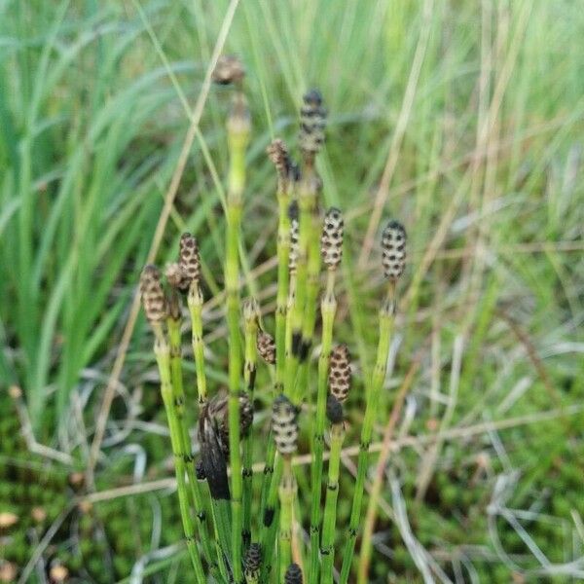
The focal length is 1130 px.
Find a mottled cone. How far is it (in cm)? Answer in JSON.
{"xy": [293, 237], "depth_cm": 21.2}
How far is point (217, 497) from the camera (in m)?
0.219
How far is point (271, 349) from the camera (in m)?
0.221
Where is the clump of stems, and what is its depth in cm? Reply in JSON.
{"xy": [288, 372], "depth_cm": 19.7}
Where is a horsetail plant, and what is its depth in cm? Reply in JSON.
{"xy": [324, 359], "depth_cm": 20.8}
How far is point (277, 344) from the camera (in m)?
0.219
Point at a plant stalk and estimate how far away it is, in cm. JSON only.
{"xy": [233, 315], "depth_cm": 18.6}
